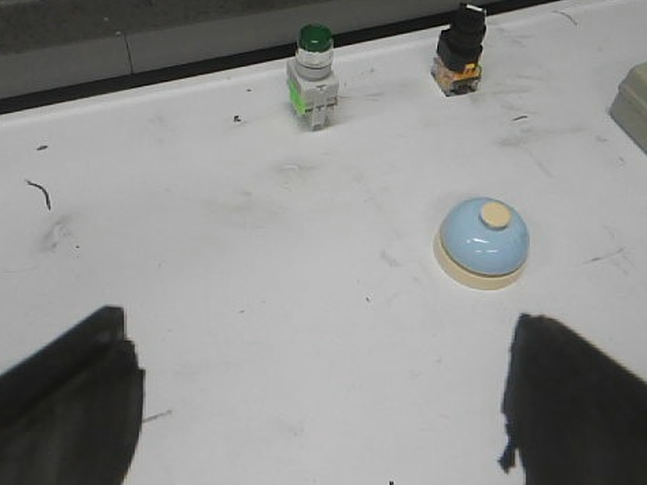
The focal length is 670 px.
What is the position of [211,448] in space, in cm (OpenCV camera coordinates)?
(-6.1, 11.3, 37.6)

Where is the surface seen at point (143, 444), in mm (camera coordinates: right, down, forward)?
(-98, 110, 375)

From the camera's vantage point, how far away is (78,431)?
9.0 centimetres

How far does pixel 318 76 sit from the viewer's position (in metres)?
0.485

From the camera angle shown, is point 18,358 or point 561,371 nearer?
point 561,371

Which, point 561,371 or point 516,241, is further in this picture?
point 516,241

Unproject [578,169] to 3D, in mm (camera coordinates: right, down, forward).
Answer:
(200, -57, 521)

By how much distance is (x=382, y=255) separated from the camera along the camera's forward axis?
0.461m

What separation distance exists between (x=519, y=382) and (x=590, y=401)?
2.2cm

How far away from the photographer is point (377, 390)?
1.320ft

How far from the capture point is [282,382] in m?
0.401

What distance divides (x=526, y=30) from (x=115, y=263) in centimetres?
43.1

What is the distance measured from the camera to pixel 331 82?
49.2 cm

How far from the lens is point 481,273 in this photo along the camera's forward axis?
0.439m

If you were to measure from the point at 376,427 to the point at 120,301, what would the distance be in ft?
0.578

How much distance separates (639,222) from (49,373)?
48.6cm

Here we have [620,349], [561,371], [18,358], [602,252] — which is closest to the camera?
[561,371]

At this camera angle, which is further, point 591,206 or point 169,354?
point 591,206

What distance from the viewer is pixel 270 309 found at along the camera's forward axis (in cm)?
43.0

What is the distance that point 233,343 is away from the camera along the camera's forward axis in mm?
414

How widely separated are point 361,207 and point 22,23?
0.879 feet

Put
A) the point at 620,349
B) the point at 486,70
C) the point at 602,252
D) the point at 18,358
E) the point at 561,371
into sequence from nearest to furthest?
the point at 561,371 < the point at 18,358 < the point at 620,349 < the point at 602,252 < the point at 486,70

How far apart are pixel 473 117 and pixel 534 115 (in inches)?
2.10
